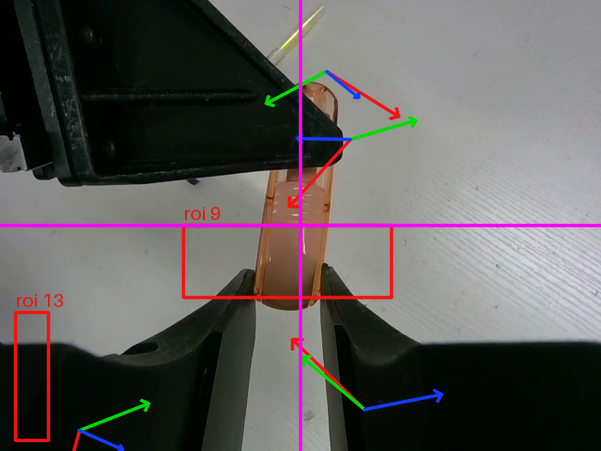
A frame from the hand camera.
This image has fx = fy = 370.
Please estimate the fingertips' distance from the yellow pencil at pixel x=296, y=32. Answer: 265 mm
